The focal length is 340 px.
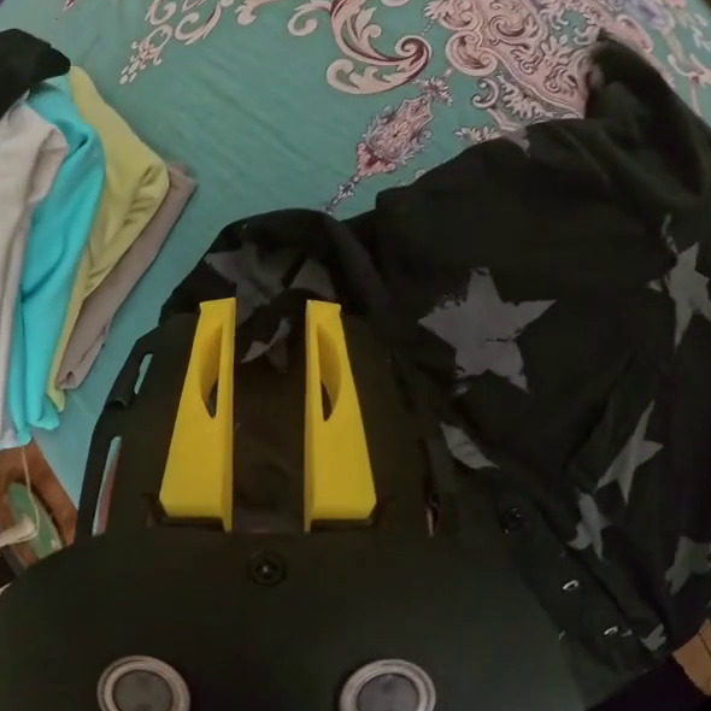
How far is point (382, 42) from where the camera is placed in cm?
19.1

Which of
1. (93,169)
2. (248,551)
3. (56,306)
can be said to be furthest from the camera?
(56,306)

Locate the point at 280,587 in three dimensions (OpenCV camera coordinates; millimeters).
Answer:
(-10, 38, 48)

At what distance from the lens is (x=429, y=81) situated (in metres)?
0.193

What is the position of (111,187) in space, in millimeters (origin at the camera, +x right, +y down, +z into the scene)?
(-153, -106, 160)

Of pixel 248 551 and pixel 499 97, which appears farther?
pixel 499 97

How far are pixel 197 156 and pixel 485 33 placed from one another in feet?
0.838

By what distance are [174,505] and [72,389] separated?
1.064 ft

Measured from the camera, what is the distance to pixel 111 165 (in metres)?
0.156

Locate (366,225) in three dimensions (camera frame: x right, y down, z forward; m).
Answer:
(0.009, -0.080, 0.204)

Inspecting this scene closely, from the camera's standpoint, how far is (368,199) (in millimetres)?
212

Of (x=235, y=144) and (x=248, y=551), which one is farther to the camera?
(x=235, y=144)

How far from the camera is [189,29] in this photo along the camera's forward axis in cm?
20.1

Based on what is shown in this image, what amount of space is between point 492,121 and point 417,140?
0.057 metres

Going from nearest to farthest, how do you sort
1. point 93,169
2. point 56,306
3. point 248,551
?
point 248,551, point 93,169, point 56,306

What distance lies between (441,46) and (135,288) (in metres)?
0.320

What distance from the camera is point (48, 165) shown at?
0.085 m

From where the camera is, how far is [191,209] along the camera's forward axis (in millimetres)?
229

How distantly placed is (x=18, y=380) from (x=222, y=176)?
8.78 inches

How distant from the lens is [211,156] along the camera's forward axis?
0.220 metres

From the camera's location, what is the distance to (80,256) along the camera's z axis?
15.3 cm

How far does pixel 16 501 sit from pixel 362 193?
1.980 metres

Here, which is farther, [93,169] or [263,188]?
[263,188]
